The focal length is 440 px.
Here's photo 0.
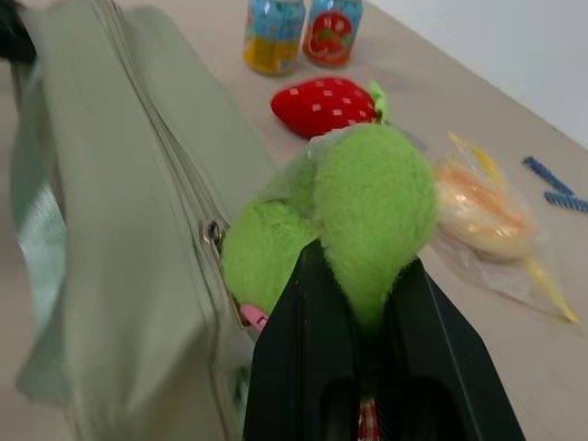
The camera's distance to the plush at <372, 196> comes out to 7.1 cm.
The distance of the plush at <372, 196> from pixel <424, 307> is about 1.9 cm.
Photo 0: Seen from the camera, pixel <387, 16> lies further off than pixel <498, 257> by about 35.2 cm.
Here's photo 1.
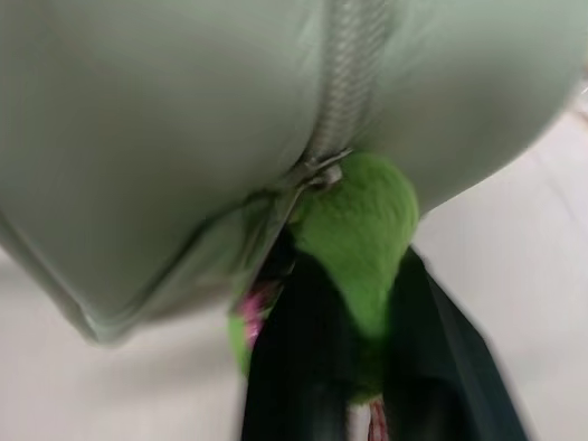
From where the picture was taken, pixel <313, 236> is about 7.1 cm away.
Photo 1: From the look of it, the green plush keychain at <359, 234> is 6.8 cm from the camera.
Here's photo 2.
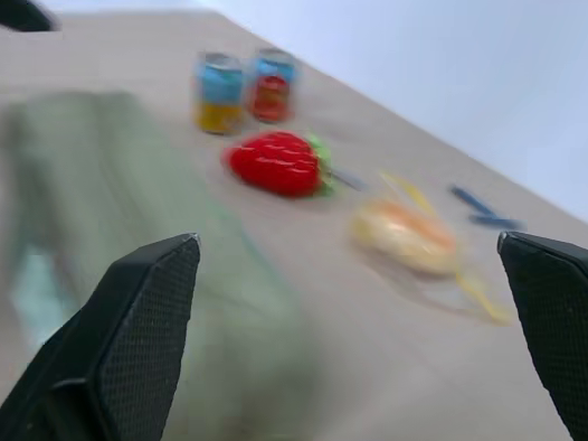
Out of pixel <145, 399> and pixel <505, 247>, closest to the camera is pixel <145, 399>.
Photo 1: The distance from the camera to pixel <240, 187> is 7.3 cm.
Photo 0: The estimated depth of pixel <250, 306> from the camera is 11.0 cm.
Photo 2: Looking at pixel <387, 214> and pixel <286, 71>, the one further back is pixel <286, 71>.
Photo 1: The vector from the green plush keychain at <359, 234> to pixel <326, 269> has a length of 0.7 cm.
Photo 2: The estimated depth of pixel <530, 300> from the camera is 8.8 cm.
